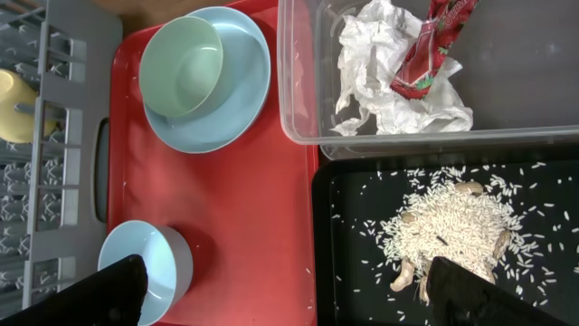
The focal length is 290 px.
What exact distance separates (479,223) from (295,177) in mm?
180

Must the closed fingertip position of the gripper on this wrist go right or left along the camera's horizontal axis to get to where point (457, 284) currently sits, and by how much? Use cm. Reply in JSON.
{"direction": "right", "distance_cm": 4.6}

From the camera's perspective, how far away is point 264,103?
348mm

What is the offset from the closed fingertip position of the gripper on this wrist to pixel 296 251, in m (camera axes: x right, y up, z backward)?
(0.011, -0.061, -0.222)

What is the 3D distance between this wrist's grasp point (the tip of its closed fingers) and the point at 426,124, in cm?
20.1

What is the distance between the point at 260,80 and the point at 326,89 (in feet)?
0.269

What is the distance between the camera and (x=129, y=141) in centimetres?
41.6

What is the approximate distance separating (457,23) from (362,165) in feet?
0.492

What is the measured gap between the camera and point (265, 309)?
1.055 ft

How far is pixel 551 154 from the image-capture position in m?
0.250

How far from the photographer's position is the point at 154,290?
370 millimetres

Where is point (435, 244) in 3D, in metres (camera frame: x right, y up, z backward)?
(0.139, -0.077, -0.271)

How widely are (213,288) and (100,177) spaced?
0.217m

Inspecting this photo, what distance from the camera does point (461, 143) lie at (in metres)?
0.232

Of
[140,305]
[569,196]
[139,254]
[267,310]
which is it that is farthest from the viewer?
[139,254]

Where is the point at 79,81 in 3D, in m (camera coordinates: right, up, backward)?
(-0.274, 0.107, -0.384)

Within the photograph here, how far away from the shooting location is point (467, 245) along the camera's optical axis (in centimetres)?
26.2

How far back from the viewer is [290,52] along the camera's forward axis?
23.9 cm

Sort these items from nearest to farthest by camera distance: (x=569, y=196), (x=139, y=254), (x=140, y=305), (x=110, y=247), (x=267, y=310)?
(x=140, y=305)
(x=569, y=196)
(x=267, y=310)
(x=110, y=247)
(x=139, y=254)

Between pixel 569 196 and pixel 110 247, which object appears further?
pixel 110 247

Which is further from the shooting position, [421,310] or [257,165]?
[257,165]

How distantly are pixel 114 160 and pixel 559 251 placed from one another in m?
0.503

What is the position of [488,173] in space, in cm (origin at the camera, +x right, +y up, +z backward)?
(18.3, -1.0, -26.5)

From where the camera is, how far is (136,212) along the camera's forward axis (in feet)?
1.310

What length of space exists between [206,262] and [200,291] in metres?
0.035

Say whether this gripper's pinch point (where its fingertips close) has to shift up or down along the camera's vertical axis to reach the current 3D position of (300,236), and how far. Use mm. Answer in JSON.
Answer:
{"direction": "down", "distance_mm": 45}
